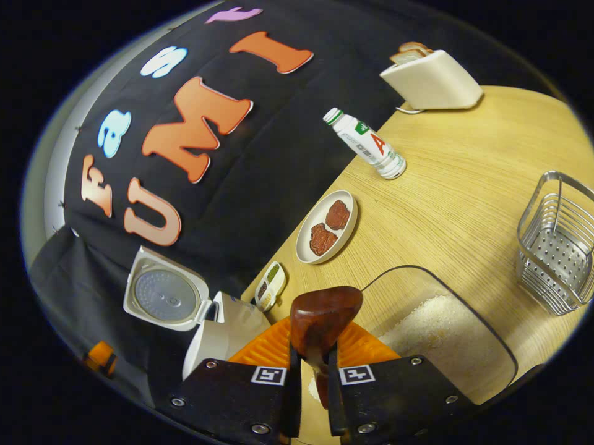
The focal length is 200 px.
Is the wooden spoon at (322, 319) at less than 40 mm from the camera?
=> Nope
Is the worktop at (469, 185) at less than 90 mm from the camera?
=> Nope
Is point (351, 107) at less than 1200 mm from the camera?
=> Yep
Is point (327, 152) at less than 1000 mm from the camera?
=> Yep
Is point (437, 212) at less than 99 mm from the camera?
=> Nope
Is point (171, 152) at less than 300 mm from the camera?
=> Nope
